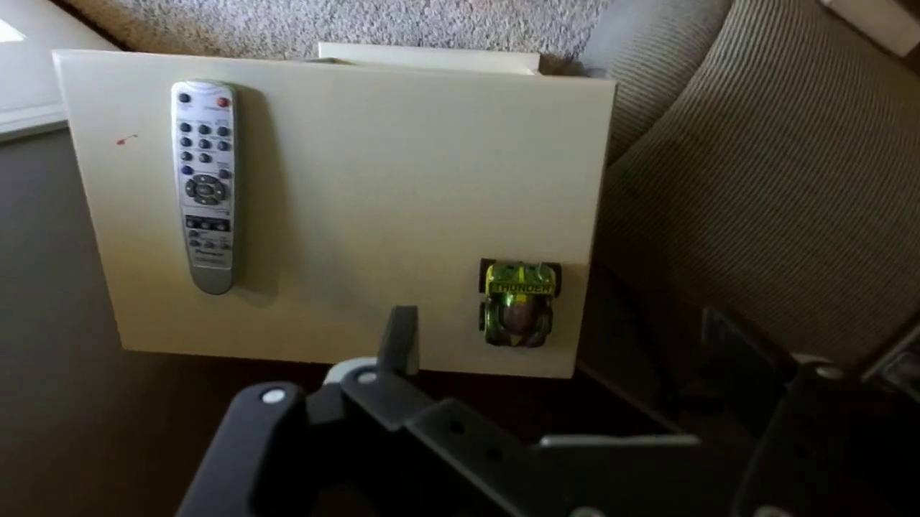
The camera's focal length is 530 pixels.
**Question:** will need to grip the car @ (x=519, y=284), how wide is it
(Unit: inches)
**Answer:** 2.3 inches

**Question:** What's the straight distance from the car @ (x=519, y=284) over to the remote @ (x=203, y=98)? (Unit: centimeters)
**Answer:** 27.7 centimeters

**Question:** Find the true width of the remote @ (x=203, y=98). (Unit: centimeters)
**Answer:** 4.5 centimeters

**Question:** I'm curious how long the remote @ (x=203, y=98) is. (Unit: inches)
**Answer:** 6.6 inches

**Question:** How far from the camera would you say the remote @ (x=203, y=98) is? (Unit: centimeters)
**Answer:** 38.7 centimeters

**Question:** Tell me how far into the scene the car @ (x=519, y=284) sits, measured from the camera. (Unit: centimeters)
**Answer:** 42.8 centimeters

